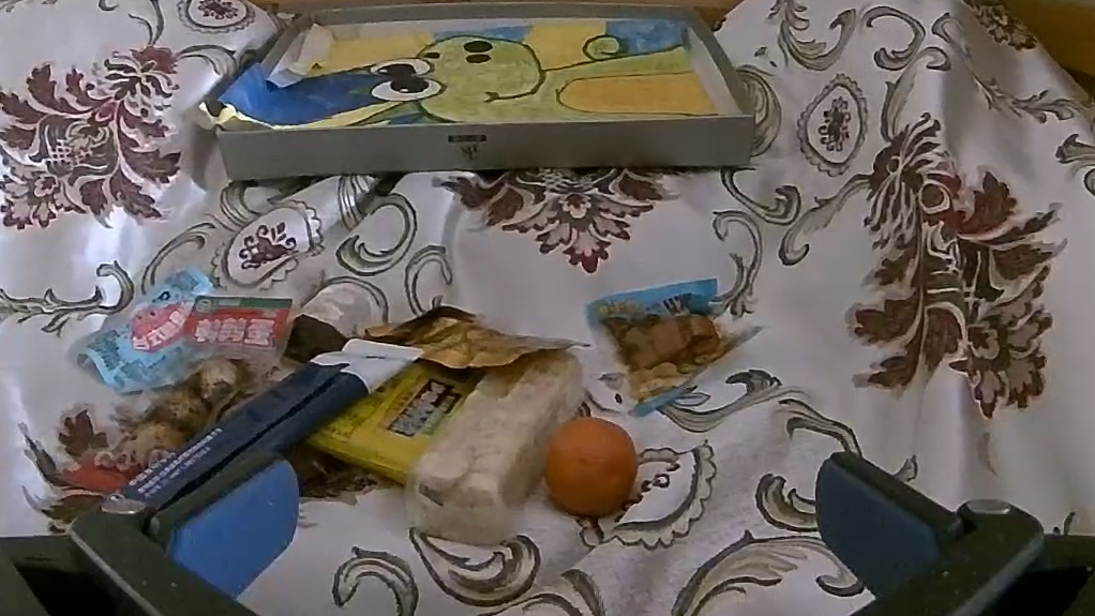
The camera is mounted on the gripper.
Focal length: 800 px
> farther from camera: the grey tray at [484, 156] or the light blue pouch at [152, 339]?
the grey tray
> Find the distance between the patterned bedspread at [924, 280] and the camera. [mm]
328mm
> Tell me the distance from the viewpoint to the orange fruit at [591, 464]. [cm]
29cm
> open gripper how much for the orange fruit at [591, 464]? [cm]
4cm
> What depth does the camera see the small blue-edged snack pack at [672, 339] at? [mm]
403mm
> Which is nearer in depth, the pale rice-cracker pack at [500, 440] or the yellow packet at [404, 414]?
the pale rice-cracker pack
